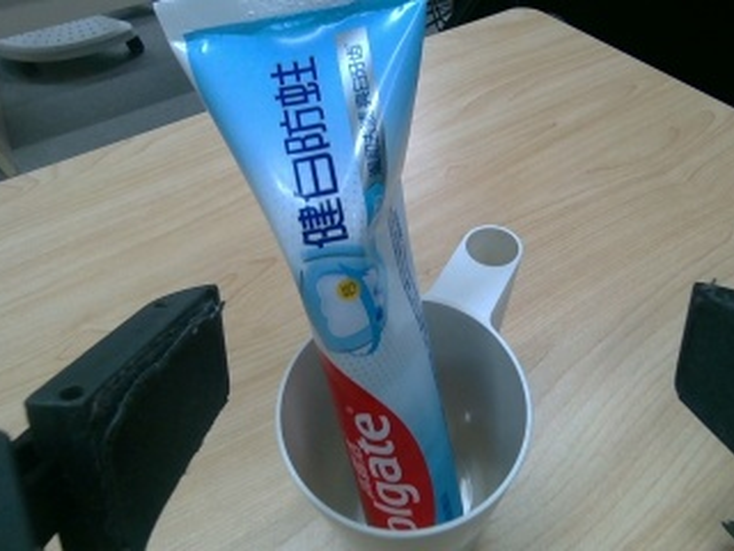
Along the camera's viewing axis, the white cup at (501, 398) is 6.4 in out.
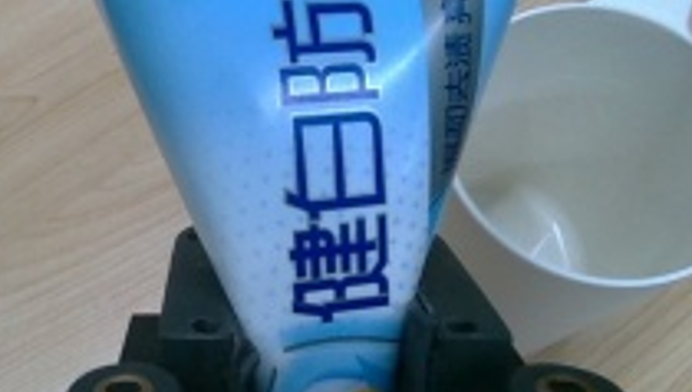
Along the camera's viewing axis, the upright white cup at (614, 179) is 9.4 in out.
